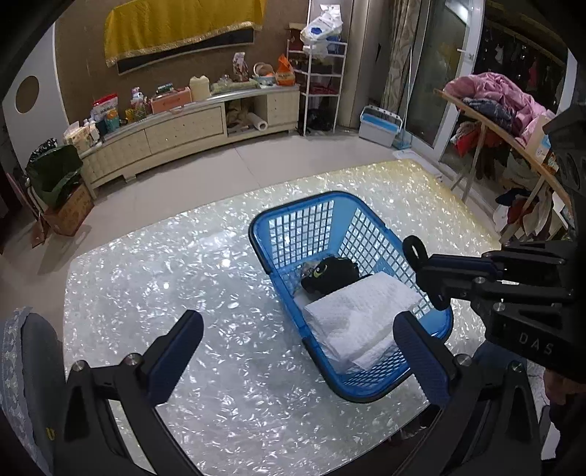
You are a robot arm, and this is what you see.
the blue-white box camera distance (inches) ... 63
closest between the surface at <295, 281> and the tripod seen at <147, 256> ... No tripod in this image
blue plastic basket (x, y) ... <293, 209>
pixel of the long cream cabinet ... <183, 128>
the surface at <206, 193> range from camera (inches) ... 46
measured depth of the surface at <247, 80> (inches) ... 49
